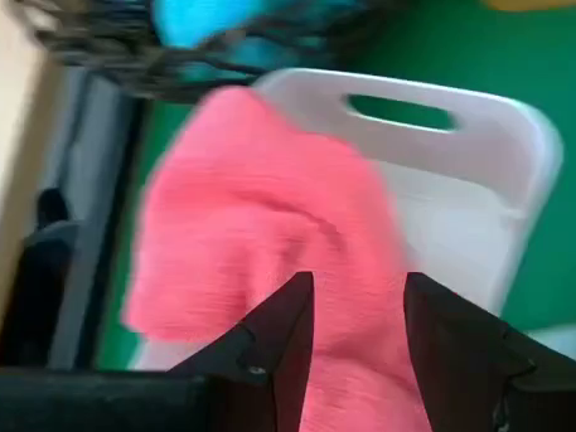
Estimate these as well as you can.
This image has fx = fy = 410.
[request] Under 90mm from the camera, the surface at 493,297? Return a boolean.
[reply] False
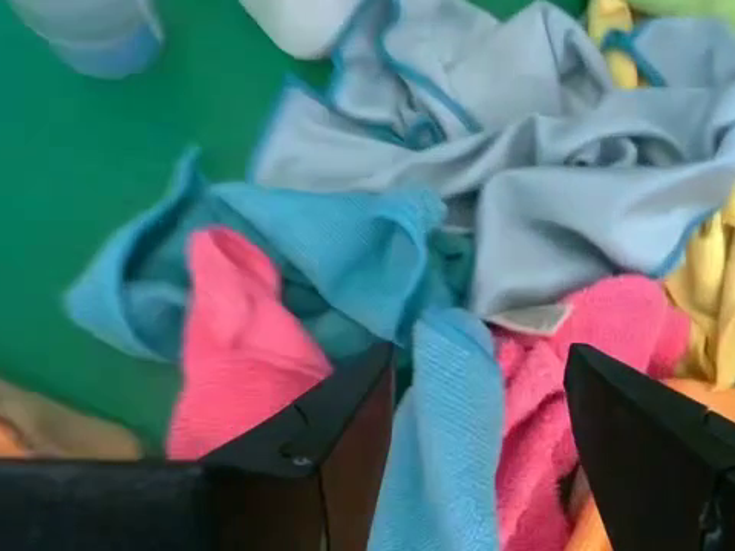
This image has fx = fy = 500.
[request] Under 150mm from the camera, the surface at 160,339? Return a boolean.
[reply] False
